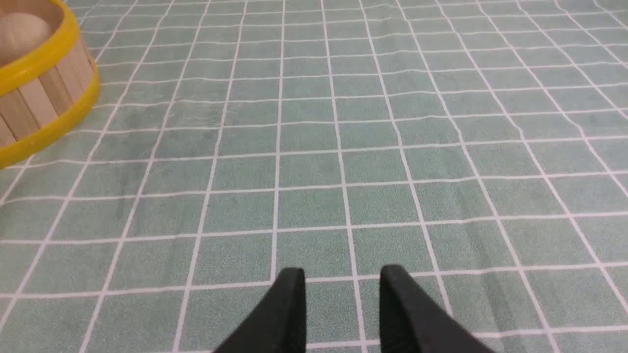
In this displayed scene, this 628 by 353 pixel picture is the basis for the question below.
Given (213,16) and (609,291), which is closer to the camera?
(609,291)

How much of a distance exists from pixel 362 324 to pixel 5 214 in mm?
251

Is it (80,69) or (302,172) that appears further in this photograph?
(80,69)

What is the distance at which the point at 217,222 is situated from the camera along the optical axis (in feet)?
0.957

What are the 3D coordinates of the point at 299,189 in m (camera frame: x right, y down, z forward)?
(-0.017, 0.003, 0.313)

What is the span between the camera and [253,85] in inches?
16.48

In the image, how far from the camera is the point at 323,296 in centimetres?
24.8

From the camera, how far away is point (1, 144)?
330mm

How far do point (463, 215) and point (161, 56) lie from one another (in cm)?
34.7

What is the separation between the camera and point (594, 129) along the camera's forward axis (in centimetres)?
35.5

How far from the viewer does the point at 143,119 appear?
0.380 m

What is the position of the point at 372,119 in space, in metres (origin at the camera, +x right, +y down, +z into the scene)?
(0.041, -0.054, 0.373)

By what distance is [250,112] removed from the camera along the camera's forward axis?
0.386 m

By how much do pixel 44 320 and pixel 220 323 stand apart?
0.096m

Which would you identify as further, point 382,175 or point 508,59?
point 508,59

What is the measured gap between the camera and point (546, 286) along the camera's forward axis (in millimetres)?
250

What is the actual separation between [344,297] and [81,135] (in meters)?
0.260

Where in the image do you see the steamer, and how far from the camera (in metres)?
(44,98), 0.344 metres
